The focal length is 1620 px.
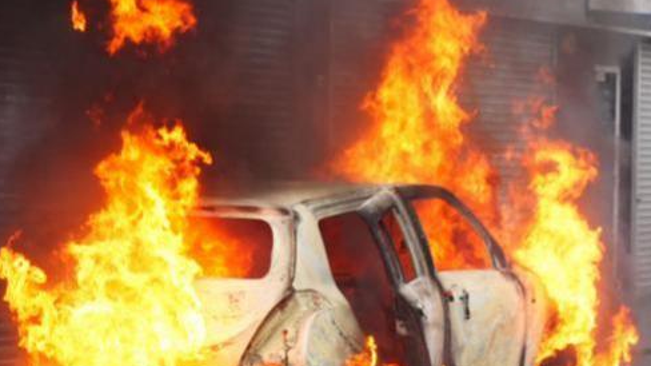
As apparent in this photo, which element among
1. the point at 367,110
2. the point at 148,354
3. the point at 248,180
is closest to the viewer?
the point at 148,354

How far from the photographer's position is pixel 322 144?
13330 mm

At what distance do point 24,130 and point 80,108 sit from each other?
40 centimetres

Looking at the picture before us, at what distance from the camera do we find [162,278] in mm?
7862

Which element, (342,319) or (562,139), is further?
(562,139)

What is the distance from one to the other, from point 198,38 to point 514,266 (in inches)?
141

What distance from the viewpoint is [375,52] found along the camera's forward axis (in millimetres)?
13483

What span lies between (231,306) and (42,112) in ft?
11.9

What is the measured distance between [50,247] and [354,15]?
5886mm

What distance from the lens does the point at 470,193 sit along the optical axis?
462 inches

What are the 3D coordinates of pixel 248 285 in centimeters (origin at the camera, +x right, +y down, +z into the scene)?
(-36, 49, 777)

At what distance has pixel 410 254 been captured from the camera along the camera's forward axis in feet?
27.3

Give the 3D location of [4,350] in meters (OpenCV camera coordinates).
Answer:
(-2.08, 1.09, 10.72)

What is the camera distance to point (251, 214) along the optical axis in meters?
8.10

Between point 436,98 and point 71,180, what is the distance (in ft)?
10.1

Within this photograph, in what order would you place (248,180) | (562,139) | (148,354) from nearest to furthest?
1. (148,354)
2. (248,180)
3. (562,139)

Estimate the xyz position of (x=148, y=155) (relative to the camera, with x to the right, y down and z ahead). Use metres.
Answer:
(-0.97, -0.15, 9.03)

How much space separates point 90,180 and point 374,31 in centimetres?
376

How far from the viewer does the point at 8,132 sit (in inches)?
422

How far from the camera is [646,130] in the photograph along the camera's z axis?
1824 centimetres

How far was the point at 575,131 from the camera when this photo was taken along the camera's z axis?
17135 mm

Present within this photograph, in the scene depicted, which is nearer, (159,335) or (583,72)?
(159,335)
